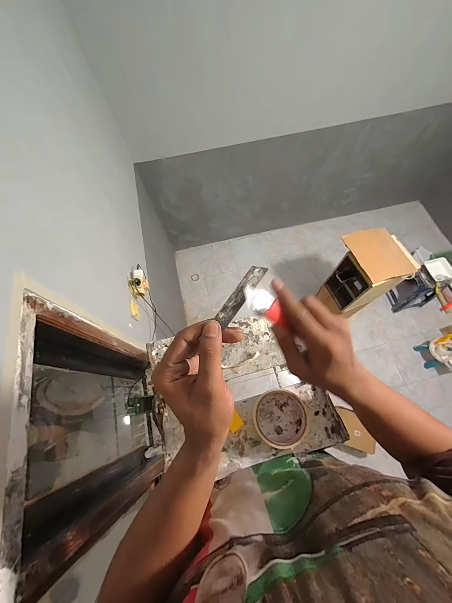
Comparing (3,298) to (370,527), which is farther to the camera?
(3,298)

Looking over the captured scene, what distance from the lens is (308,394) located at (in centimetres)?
41.2

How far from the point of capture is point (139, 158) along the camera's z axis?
1.615 meters

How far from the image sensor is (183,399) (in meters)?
0.233

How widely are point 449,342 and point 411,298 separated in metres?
0.442

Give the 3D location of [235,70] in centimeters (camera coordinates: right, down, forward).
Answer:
(5.1, -124.8, 126.9)

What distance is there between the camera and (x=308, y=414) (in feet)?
1.306

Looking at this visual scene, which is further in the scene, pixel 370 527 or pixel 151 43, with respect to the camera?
pixel 151 43

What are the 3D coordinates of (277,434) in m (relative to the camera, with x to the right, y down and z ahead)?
(0.085, 0.220, 0.390)

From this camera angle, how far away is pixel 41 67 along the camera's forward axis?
0.726m

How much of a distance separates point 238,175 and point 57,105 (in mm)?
1501

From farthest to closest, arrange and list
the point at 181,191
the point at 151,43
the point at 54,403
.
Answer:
the point at 181,191 → the point at 151,43 → the point at 54,403

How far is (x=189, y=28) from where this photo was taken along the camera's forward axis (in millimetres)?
1096

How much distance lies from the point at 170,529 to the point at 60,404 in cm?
101.4

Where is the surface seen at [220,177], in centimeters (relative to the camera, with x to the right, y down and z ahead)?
(-4.4, -107.2, 203.2)

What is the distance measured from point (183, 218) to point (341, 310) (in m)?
1.661

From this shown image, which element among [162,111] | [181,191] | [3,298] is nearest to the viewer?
[3,298]

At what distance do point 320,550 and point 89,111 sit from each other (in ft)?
4.928

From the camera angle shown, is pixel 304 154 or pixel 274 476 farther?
pixel 304 154

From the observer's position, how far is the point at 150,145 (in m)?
1.537

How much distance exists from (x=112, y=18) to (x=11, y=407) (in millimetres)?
1711

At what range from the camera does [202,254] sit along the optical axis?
267.2 cm

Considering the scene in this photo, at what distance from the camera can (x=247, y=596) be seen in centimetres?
18.7
